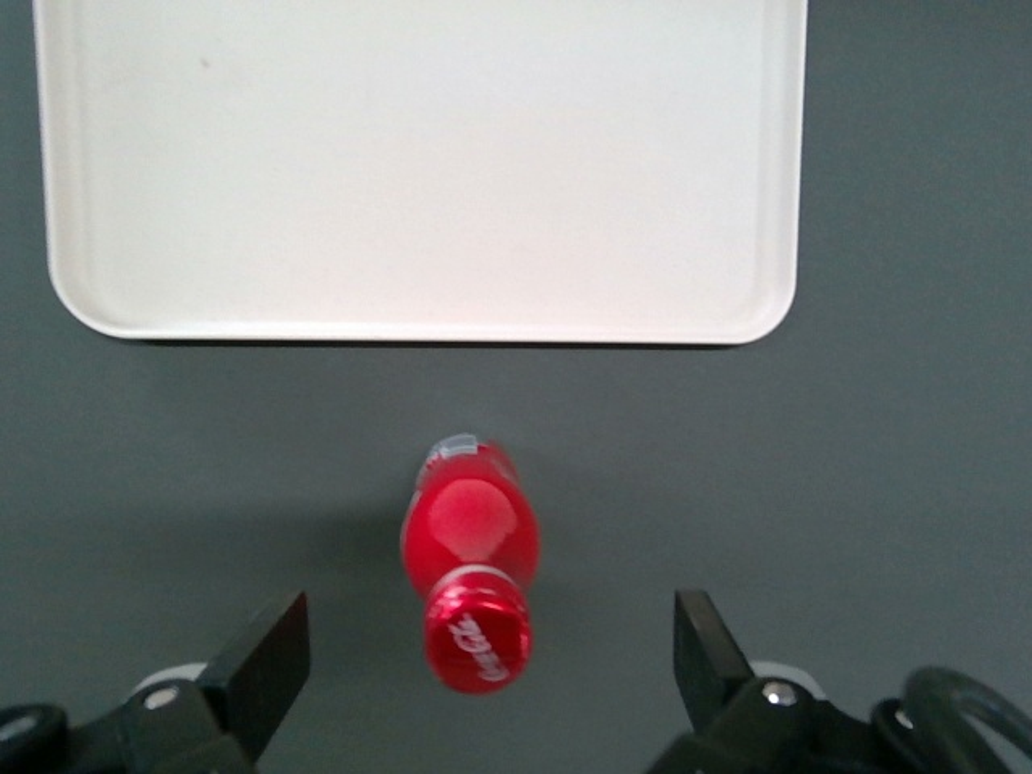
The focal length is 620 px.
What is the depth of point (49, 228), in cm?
29.5
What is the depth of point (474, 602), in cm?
15.3
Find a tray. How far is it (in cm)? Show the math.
Position in the image: (416, 170)
Edges: (44, 172), (798, 172)
Size in the image = 798 - 44 = 754 px
Actual size: about 38.3 cm
Depth = focal length * actual size / size in the image = 620 * 38.3 / 754 = 31.5 cm
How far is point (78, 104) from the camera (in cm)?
29.4
